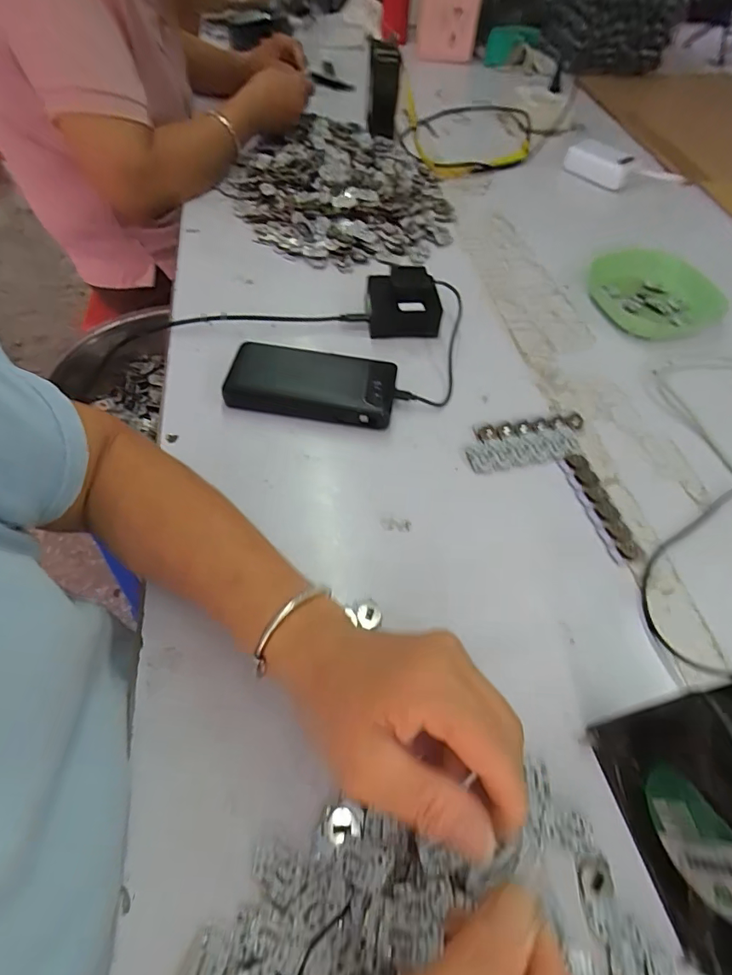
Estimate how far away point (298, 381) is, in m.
0.439
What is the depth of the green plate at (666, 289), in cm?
57.6
